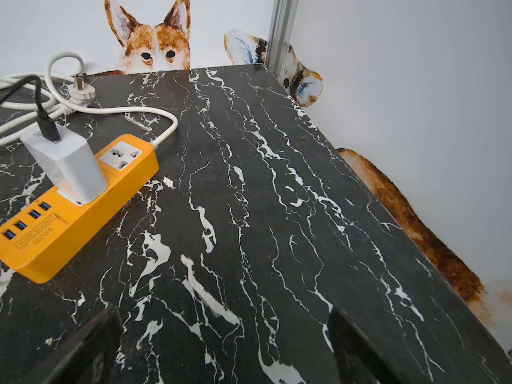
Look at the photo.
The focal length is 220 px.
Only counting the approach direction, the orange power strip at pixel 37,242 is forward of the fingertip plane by 7.7 cm.
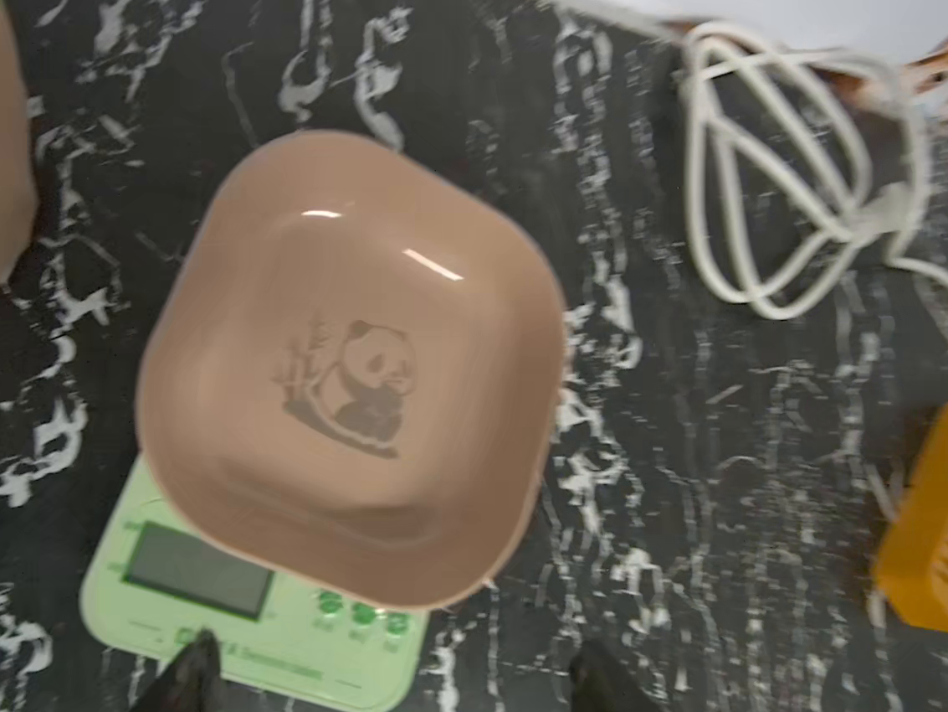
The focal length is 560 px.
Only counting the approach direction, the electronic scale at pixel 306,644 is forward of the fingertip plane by 8.7 cm.
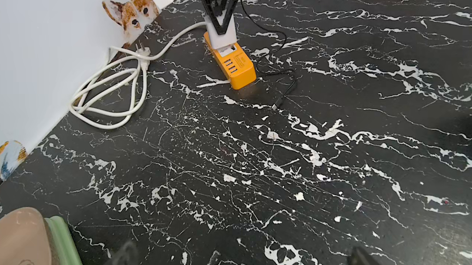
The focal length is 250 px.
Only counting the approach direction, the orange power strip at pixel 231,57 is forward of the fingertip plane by 40.4 cm.
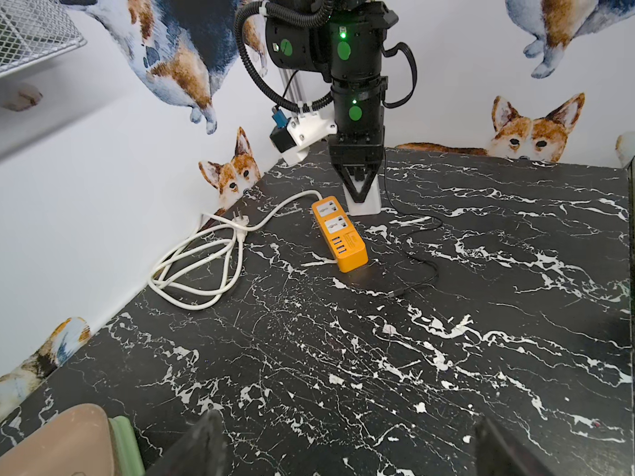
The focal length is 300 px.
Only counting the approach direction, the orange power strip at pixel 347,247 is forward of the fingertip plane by 36.9 cm.
